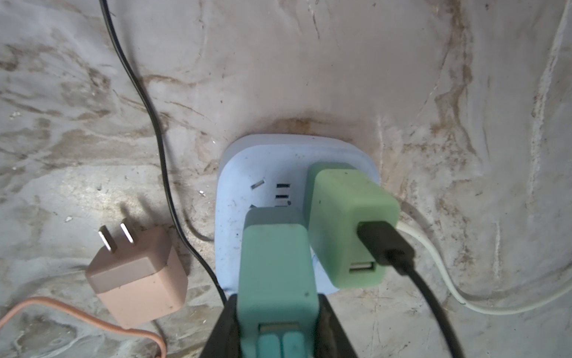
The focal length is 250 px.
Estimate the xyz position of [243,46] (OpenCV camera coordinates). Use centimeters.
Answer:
(-2.4, -6.9, 13.6)

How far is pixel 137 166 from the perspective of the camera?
14.4 centimetres

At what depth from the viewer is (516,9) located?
0.165 metres

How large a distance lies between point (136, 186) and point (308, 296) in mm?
122

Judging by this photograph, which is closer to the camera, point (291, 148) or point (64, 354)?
point (291, 148)

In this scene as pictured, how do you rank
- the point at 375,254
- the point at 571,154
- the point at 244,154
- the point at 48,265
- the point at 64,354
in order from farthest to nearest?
the point at 571,154 > the point at 64,354 > the point at 48,265 > the point at 244,154 > the point at 375,254

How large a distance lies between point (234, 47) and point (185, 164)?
0.229ft

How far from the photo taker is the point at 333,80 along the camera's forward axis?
15.4cm

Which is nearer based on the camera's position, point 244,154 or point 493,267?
point 244,154

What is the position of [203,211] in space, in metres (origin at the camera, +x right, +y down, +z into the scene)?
(-0.054, 0.019, 0.163)

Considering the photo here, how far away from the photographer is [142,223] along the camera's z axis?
157mm

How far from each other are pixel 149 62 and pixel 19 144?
3.15 inches

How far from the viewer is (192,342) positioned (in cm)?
19.9

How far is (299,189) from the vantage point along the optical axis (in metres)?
0.137

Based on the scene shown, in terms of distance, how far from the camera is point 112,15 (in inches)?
4.64

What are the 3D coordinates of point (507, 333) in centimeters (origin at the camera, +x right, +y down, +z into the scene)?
(24.7, 16.0, 29.5)

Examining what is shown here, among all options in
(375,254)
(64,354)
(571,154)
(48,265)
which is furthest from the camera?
(571,154)

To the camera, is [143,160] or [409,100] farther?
[409,100]

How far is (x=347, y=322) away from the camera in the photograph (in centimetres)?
23.1

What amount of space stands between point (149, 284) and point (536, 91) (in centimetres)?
29.6

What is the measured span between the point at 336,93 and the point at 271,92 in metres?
0.041

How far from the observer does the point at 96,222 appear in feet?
0.493

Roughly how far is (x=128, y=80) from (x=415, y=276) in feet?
0.509
